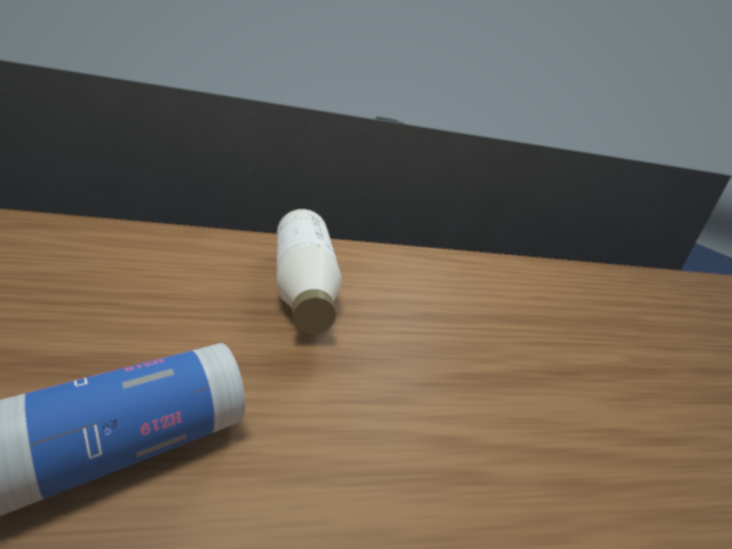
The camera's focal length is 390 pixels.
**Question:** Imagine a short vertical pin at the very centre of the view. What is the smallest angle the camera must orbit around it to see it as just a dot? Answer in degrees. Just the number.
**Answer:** 65

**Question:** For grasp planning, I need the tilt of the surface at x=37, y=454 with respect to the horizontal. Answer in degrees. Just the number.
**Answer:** 57

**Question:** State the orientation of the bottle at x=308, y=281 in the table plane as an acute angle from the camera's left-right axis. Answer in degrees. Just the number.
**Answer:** 79

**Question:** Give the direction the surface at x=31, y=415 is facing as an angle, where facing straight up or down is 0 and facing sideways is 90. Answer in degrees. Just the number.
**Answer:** 16

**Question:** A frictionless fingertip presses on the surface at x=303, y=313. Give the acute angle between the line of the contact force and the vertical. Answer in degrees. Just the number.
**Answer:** 90

